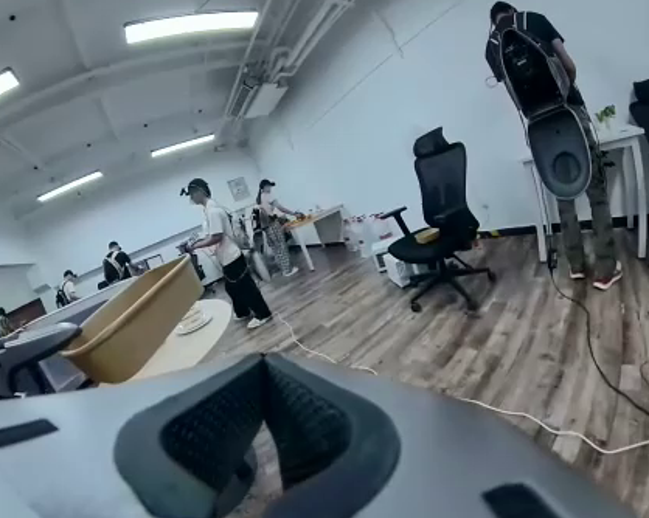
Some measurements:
The z-distance from the camera to the distance at (x=222, y=242) is 6.8 feet.
Checking the spot at pixel (x=247, y=41) against the container at (x=135, y=318), the farther from the camera turns out to be the spot at pixel (x=247, y=41).
Between the spot at pixel (x=148, y=186) and the spot at pixel (x=218, y=86), the lens is nearest to the spot at pixel (x=218, y=86).
Depth-wise, of the spot at pixel (x=309, y=194) and the spot at pixel (x=328, y=78), the nearer is the spot at pixel (x=328, y=78).
A straight line from the distance at (x=222, y=242) to the container at (x=135, y=318) would be 6.9 feet long.
The Euclidean distance from the spot at pixel (x=354, y=118) to the spot at pixel (x=247, y=41) measures 6.1 feet.
The straight-line distance between the spot at pixel (x=309, y=194) and the spot at pixel (x=328, y=78) is 6.6 feet.
distance from the spot at pixel (x=218, y=86) to the spot at pixel (x=81, y=55) is roughly 7.2 feet
